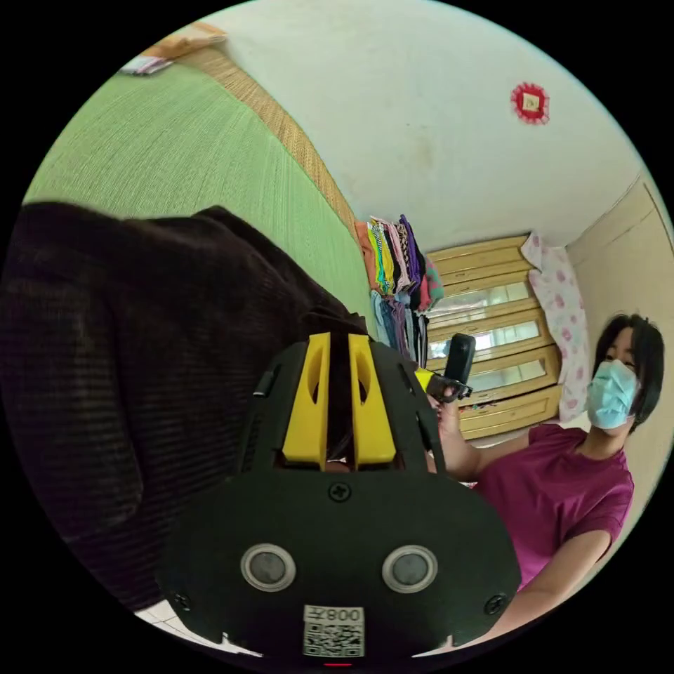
Question: If I'm looking through this camera, how far away is point 229,376? Tell me briefly.
Answer: Close to 0.214 m.

Question: Report the point-to-point distance between point 209,323 and point 492,216. Answer in a sentence.
Answer: That's roughly 2.472 m.

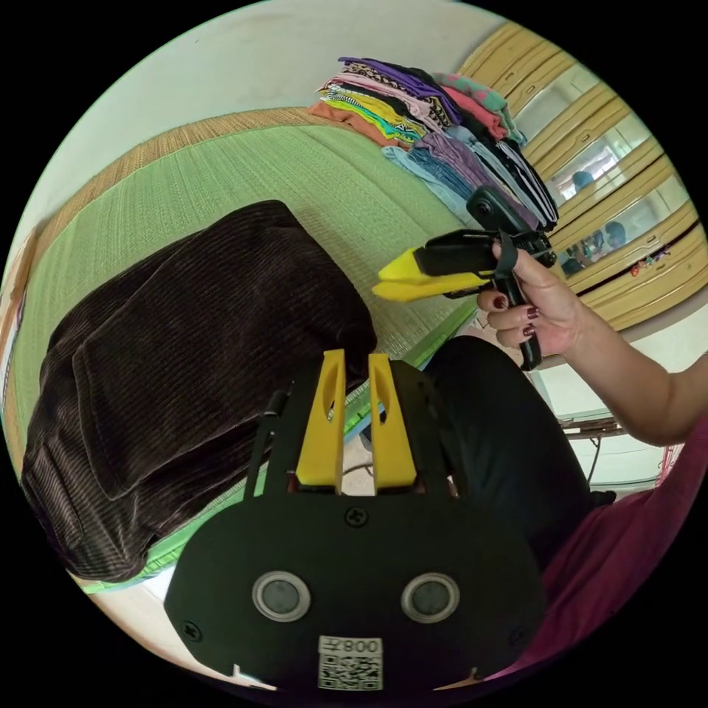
Question: If I'm looking through this camera, how far away is point 428,482? Tell me briefly.
Answer: Close to 0.061 m.

Question: Report the point-to-point distance between point 464,388 and point 402,428. Answer in a sentence.
Answer: That's roughly 0.308 m.

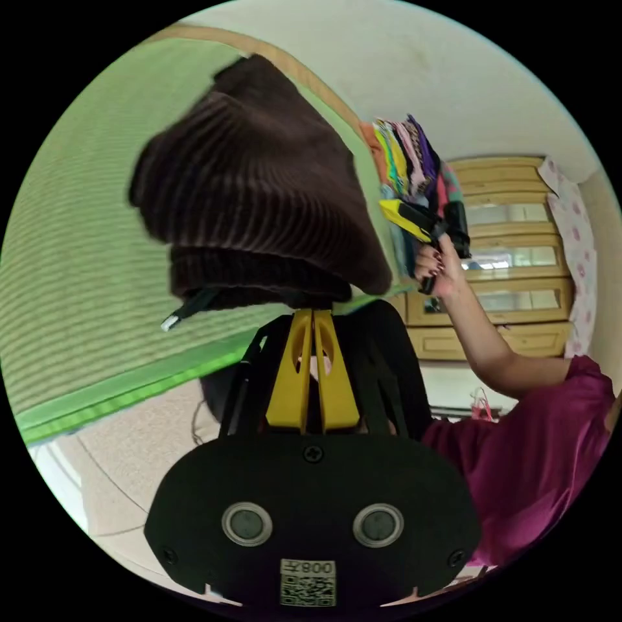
Question: If I'm looking through this camera, how far away is point 200,364? Tell me briefly.
Answer: Close to 0.198 m.

Question: Report the point-to-point distance between point 413,364 and point 396,341. Answer in a sentence.
Answer: That's roughly 0.094 m.

